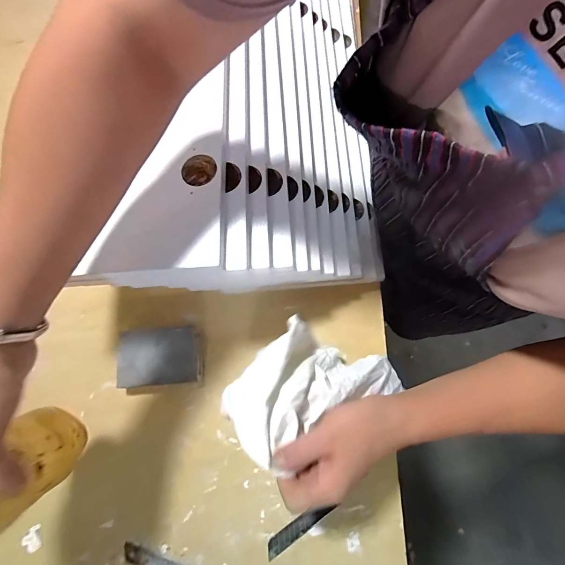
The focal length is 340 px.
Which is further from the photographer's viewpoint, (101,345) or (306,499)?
(101,345)

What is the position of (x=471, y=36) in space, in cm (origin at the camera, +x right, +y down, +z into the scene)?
(10.2, -13.2, 17.6)

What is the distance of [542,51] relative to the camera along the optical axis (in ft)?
0.532

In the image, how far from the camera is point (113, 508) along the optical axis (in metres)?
0.411

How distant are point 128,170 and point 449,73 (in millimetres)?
215

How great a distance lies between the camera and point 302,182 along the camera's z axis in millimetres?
385

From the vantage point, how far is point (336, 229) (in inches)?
16.03

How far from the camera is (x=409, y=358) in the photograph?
4.078 feet

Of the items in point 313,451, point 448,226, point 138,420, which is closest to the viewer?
point 448,226

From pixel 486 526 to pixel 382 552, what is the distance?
3.590 feet

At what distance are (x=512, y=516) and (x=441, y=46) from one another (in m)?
1.518

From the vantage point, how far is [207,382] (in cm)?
43.1

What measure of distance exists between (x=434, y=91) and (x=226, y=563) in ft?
1.590

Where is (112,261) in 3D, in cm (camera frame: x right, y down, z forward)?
(-15.0, -1.9, 30.6)

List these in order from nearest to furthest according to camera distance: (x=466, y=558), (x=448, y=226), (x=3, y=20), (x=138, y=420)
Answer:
(x=448, y=226) → (x=138, y=420) → (x=3, y=20) → (x=466, y=558)

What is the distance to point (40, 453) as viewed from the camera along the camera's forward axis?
0.932 feet

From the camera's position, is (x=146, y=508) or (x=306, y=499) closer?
(x=306, y=499)

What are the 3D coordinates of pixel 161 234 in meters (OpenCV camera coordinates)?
(-0.113, -0.046, 0.323)

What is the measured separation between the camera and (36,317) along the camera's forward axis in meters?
0.236

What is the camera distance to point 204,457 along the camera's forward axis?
416 millimetres

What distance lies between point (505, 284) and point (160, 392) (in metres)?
0.394

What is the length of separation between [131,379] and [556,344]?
0.460 m
